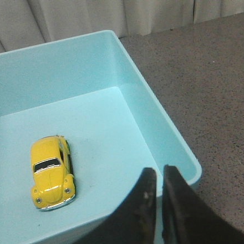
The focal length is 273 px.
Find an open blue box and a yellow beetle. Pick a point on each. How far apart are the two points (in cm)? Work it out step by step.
Open blue box: at (163, 142), depth ≈ 28.9 cm
Yellow beetle: at (51, 180), depth ≈ 30.6 cm
Difference in the image plane ≈ 13.1 cm
Depth difference = 30.6 - 28.9 = 1.7 cm
Distance = √(difference in the image plane² + depth difference²) = √(13.1² + 1.7²) = 13.2 cm
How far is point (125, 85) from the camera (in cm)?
41.6
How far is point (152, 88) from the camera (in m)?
0.489
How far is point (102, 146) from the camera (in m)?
0.383
